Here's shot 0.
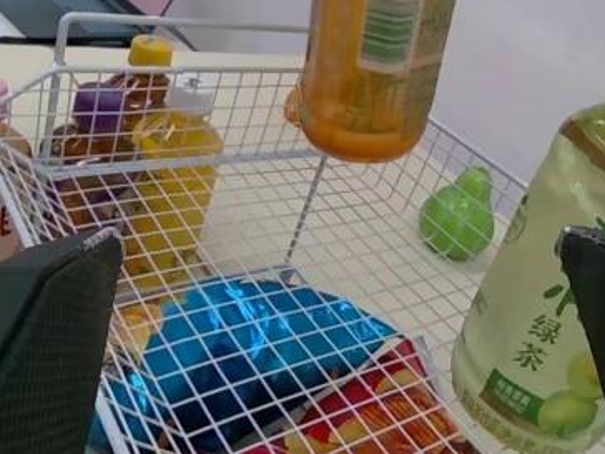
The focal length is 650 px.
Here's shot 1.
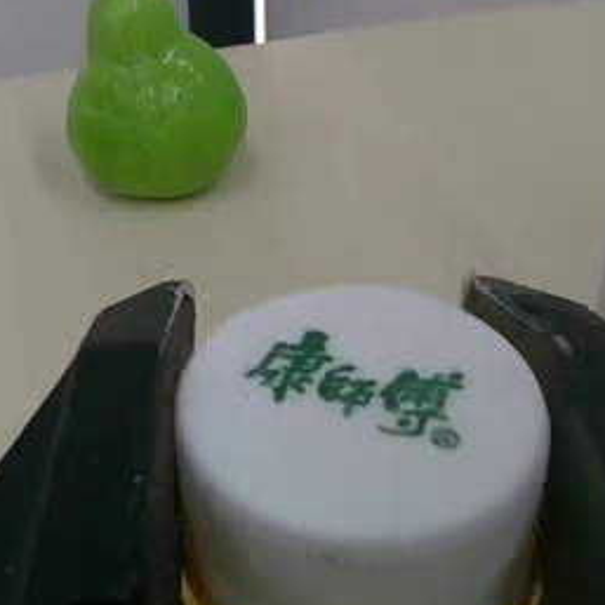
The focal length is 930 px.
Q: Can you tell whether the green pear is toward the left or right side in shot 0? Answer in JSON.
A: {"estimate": "right"}
